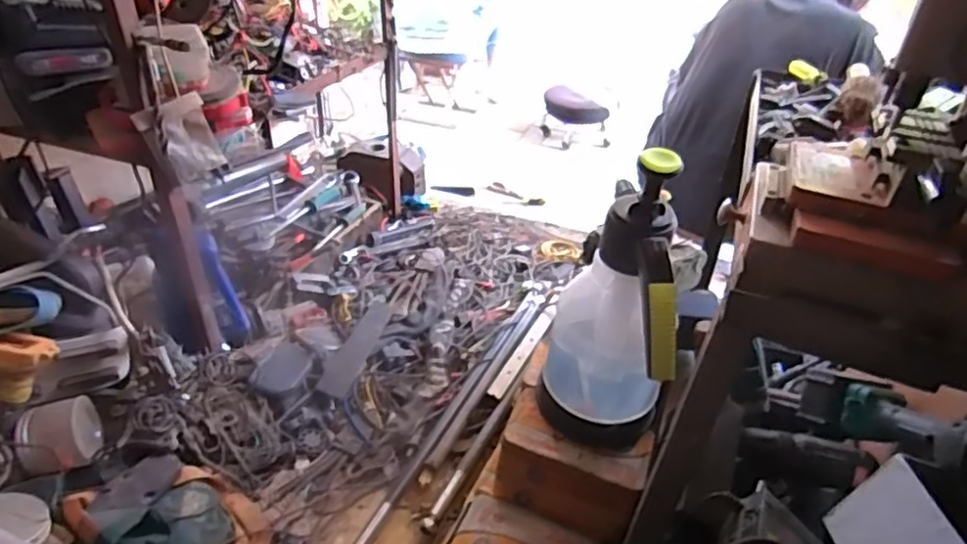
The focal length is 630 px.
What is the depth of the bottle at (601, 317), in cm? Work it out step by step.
Opposite edges: (658, 146), (589, 446)
Physical size ~ 32.3 cm
Apparent size = sqrt((658 - 589)**2 + (446 - 146)**2) = 308 px
Depth = focal length * physical size / apparent size = 630 * 32.3 / 308 = 66.1 cm
